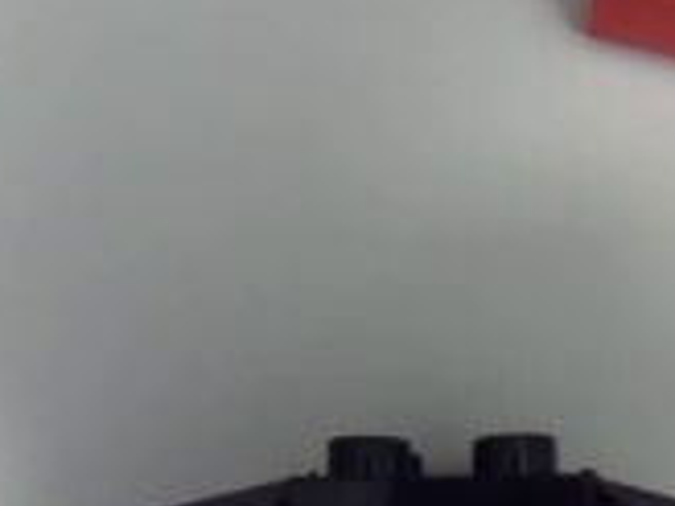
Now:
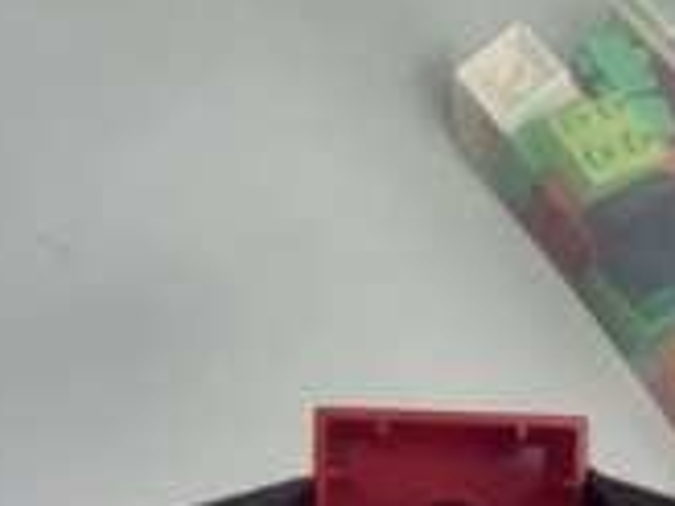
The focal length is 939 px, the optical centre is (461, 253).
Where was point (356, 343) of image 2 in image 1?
out of view
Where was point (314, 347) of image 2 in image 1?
out of view
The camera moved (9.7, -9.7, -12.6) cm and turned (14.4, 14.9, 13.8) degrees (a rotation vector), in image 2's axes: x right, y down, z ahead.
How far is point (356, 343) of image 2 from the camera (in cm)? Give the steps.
In image 1: out of view, so can't triangulate
Depth by eye ~ 32.4 cm
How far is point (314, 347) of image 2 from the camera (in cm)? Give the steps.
In image 1: out of view, so can't triangulate
Depth by eye ~ 32.2 cm
